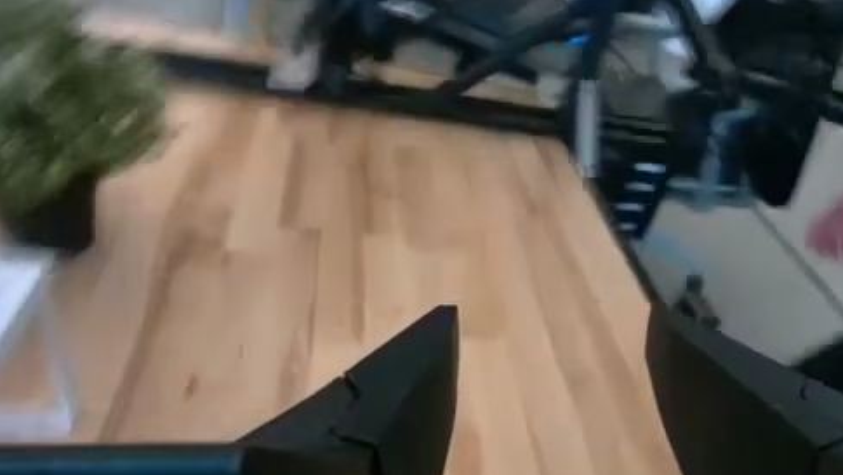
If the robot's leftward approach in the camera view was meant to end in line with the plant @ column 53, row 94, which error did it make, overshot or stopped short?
Stopped short.
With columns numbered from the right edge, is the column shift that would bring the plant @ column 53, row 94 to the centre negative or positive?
Negative.
